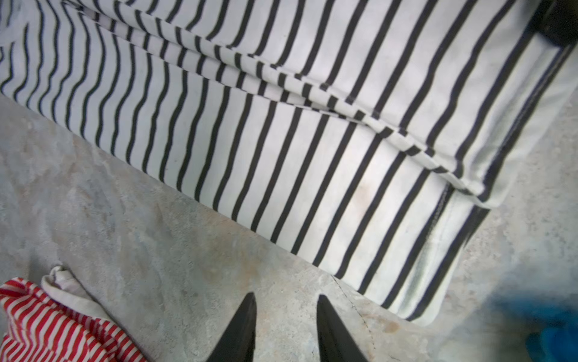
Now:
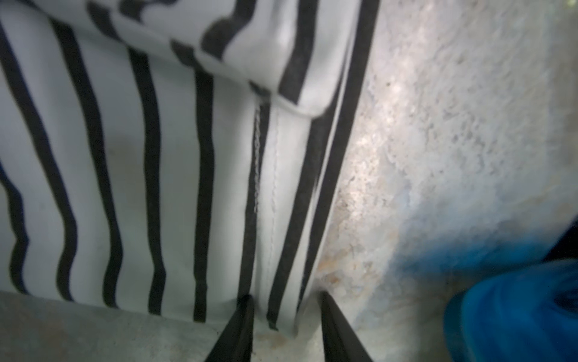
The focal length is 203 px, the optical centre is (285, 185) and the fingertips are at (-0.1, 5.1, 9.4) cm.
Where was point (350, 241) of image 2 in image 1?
[465, 273]
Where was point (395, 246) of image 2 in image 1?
[494, 286]
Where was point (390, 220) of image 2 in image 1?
[495, 269]
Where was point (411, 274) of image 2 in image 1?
[501, 309]
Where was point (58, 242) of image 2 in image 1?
[301, 221]
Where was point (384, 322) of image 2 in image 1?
[473, 340]
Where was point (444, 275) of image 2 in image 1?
[525, 319]
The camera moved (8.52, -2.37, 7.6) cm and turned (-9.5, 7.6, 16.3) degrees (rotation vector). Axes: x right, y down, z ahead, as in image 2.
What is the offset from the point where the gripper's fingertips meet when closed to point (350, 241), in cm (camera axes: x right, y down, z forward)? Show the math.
Match in image 1: (465, 273)
Lens distortion: small
Corrected for the turn = (465, 273) rotated by (9.5, -7.6, -16.3) degrees = (427, 187)
Shift in x = 427 - 350 = 77 px
Pixels from centre = 427 - 285 = 142 px
Depth = (focal length * move right - pixels from centre * move ahead) / shift = (203 * 8.52 - 142 * 7.6) / 77 = (1729.56 - 1079.2) / 77 = 650.36 / 77 = 8.4 cm
Right of the camera = (x - centre x) * depth / focal length = (350 - 285) * 8.4 / 203 = 2.7 cm
Down from the camera = (y - centre y) * depth / focal length = (241 - 185) * 8.4 / 203 = 2.3 cm
From the fingertips = (right, down, depth) - fingertips = (2.7, 2.3, 8.4) - (-0.1, 5.1, 9.4) = (2.8, -2.8, -1.0) cm
Is that point where the fingertips would close? no
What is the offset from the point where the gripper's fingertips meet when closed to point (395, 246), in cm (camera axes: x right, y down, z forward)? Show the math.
Match in image 1: (494, 286)
Lens distortion: small, but non-square pixels can throw off triangulation
Estimated depth ≈ 8.4 cm
Right of the camera ≈ 4.5 cm
Down from the camera ≈ 2.3 cm
From the fingertips = (right, down, depth) - fingertips = (4.5, 2.3, 8.4) - (-0.1, 5.1, 9.4) = (4.6, -2.8, -1.0) cm
Is that point where the fingertips would close? no
